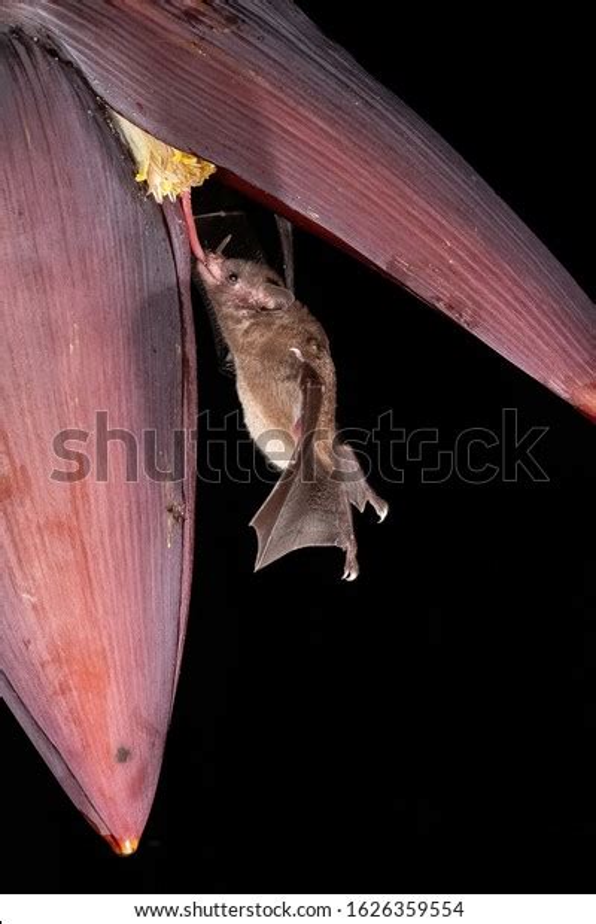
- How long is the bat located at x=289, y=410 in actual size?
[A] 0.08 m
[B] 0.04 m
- [A]
